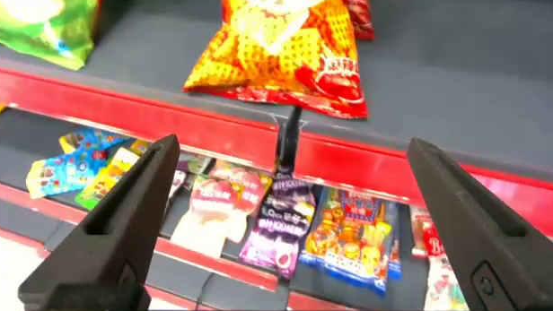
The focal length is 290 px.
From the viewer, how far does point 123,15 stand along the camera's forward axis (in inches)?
14.24

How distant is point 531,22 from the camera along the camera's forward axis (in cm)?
34.8

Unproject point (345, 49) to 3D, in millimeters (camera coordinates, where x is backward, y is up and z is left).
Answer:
(-221, 79, -51)

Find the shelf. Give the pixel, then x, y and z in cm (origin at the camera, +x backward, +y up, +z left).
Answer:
[364, 163], at (-22.1, -0.6, -6.5)

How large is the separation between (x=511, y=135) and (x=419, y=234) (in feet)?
1.270

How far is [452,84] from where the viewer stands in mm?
278

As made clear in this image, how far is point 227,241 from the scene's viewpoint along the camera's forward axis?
594 millimetres

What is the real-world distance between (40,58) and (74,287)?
0.333 metres

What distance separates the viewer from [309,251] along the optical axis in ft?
1.854

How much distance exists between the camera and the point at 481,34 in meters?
0.334

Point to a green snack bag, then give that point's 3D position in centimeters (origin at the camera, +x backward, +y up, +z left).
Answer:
(48, 25), at (-27.7, 12.4, 21.7)

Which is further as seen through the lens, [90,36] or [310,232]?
[310,232]

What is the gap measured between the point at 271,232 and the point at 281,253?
44 mm

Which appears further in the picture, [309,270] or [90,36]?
[309,270]

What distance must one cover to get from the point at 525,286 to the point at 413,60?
0.280m

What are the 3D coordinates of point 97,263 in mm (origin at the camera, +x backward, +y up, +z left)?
(-66, -25, 41)

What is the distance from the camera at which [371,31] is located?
12.58 inches

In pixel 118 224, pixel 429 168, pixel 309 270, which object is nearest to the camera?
pixel 118 224

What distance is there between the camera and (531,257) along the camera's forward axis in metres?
0.072
